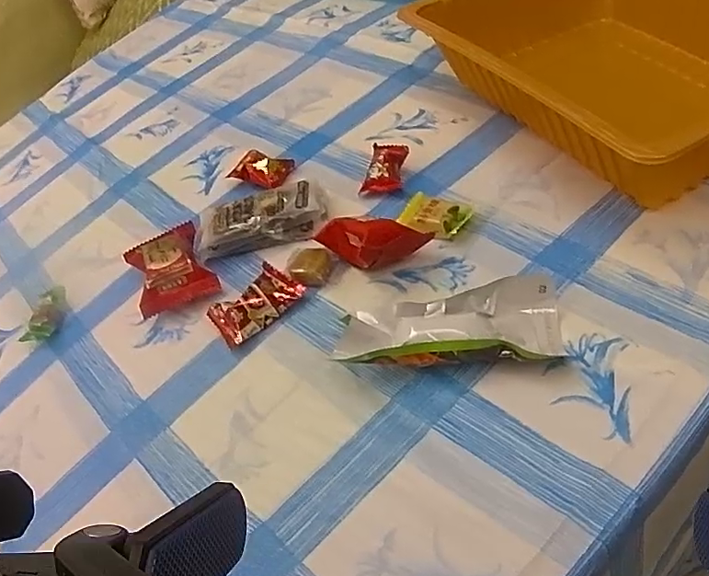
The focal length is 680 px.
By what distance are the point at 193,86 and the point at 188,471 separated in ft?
1.467

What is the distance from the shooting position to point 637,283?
34.2cm

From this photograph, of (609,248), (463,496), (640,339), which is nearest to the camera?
(463,496)

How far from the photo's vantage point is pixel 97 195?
570 millimetres

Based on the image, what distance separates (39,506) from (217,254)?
0.195 metres

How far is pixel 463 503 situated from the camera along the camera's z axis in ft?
0.935

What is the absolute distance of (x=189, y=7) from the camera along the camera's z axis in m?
0.849

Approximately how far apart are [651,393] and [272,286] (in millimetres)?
217

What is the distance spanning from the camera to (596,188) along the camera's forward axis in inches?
15.94

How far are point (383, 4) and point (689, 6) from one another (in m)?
0.328

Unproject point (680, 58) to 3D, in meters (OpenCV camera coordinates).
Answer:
(0.250, -0.186, 0.477)

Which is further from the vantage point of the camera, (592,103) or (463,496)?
(592,103)

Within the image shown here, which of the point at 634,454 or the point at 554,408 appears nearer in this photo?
the point at 634,454

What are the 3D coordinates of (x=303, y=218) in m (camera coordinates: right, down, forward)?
(-0.033, -0.044, 0.441)

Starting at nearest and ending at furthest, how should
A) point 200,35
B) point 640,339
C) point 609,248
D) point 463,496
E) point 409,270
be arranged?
point 463,496, point 640,339, point 609,248, point 409,270, point 200,35

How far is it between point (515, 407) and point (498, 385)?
0.049 feet

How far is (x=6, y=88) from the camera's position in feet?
4.595

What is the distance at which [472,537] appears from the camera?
0.892 ft

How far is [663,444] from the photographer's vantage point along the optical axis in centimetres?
27.4

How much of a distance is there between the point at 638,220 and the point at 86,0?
4.444ft

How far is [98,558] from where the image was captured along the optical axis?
0.083m

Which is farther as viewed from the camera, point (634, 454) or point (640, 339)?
point (640, 339)

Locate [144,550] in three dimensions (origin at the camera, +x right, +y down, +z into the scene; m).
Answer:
(-0.033, 0.038, 0.095)
